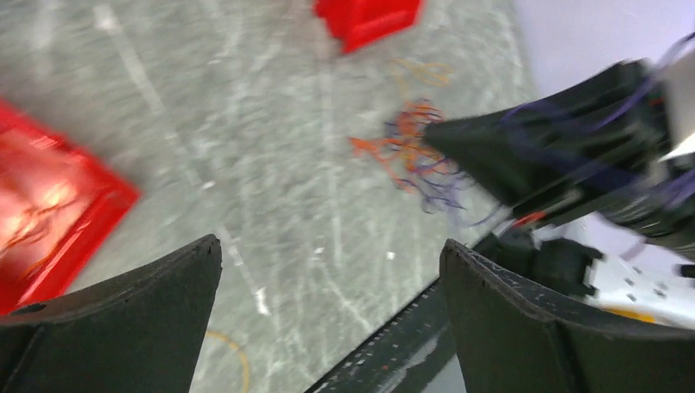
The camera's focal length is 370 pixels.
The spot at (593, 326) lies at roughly 0.065 metres from the camera.
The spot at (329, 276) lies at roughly 0.436 metres from the camera.
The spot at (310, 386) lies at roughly 0.421 metres from the camera.
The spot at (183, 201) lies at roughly 0.349 metres from the camera.
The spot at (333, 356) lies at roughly 0.438 metres from the camera.
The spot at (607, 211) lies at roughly 0.231 metres from the camera.
